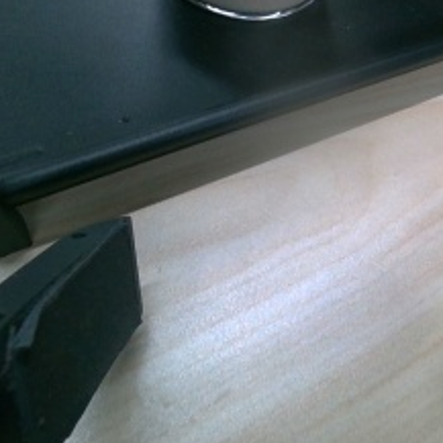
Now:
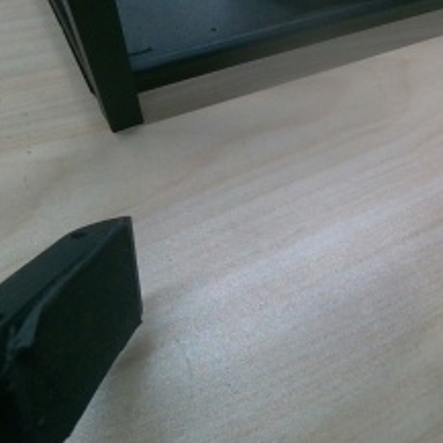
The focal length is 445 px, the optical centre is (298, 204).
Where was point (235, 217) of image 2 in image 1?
[140, 380]
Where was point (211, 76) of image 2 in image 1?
[125, 173]
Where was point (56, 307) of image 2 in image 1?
on the gripper
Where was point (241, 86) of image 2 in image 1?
[163, 187]
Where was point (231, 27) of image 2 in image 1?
[148, 116]
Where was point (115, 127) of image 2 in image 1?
out of view
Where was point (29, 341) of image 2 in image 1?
on the gripper
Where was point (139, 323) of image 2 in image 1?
on the gripper
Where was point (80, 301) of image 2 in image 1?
on the gripper
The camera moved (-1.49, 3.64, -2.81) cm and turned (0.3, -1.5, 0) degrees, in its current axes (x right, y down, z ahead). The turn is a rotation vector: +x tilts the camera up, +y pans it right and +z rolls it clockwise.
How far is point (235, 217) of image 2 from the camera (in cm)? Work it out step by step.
Match in image 1: (140, 380)
Lens distortion: small
Corrected for the turn = (140, 380) rotated by (-0.3, 1.5, 0) degrees = (153, 381)
Disparity in y = 381 − 217 = 164 px
Pixels from centre = 381 − 204 = 177 px
Depth = (focal length × move down − pixels from centre × move ahead) / disparity = (445 × 3.64 − 177 × (-2.81)) / 164 = (1619.8 − (-497.37)) / 164 = 2117.17 / 164 = 12.9 cm
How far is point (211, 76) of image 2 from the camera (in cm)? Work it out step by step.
Match in image 1: (125, 173)
Lens distortion: small
Corrected for the turn = (125, 173) rotated by (-0.3, 1.5, 0) degrees = (138, 176)
Disparity in y = 176 − 76 = 100 px
Pixels from centre = 176 − 204 = -28 px
Depth = (focal length × move down − pixels from centre × move ahead) / disparity = (445 × 3.64 − (-28) × (-2.81)) / 100 = (1619.8 − 78.68) / 100 = 1541.12 / 100 = 15.4 cm
